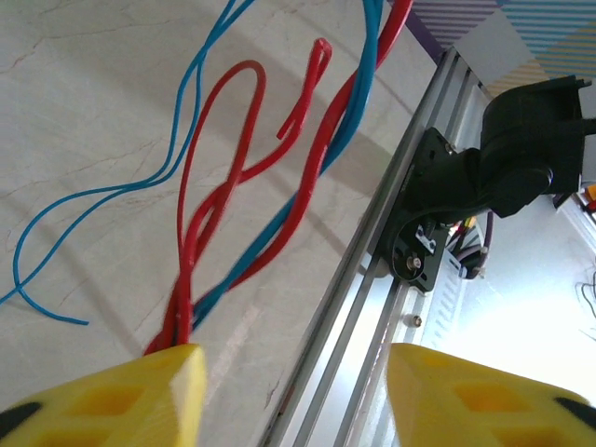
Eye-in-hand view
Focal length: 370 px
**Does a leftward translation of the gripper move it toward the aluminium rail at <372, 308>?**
No.

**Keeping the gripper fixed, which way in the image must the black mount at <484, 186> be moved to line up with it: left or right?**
Left.

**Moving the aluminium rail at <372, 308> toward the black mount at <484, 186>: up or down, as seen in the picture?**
Up.

